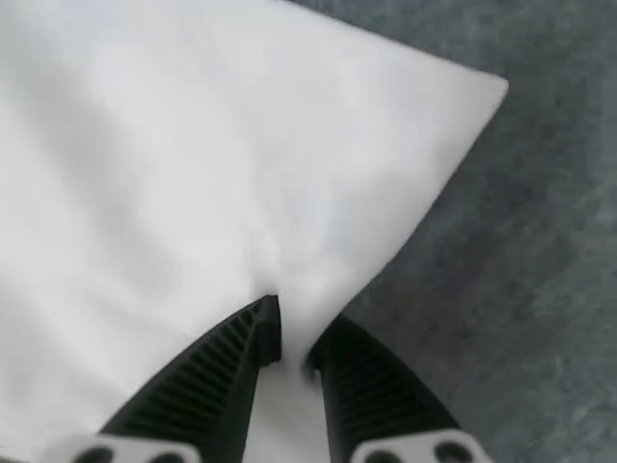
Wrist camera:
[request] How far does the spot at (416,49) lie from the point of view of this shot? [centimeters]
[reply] 14.5 cm
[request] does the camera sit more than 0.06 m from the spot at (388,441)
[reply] Yes
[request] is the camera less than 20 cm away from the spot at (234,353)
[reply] Yes
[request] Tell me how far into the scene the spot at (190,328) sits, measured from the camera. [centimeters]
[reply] 13.8 cm
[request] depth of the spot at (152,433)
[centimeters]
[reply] 7.9 cm
